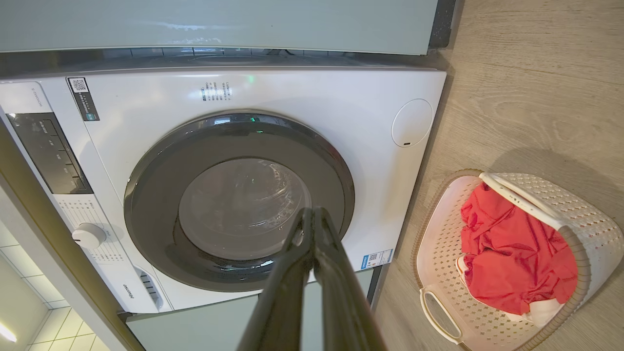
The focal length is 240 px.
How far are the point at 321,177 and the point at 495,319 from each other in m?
0.418

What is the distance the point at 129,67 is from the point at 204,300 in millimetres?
596

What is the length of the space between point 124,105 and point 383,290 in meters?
1.002

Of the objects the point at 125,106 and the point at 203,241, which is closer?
the point at 125,106

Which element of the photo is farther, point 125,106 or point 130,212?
point 130,212

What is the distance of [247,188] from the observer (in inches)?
21.83

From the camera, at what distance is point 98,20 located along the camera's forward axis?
0.348m

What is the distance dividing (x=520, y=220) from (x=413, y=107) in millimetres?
301

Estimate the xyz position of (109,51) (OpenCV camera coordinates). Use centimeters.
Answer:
(-36.5, -22.2, 42.3)

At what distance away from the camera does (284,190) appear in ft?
1.888

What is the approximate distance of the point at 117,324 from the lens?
24.25 inches

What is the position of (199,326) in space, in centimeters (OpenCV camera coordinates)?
(-33.7, 46.6, 71.8)

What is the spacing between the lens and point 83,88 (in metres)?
0.376

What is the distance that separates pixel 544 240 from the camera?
341 mm

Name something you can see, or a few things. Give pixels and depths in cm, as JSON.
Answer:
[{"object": "basket", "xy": [438, 243], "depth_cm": 49.8}]

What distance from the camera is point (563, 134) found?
0.355 meters

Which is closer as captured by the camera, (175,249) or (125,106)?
(125,106)

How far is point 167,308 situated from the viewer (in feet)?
2.129
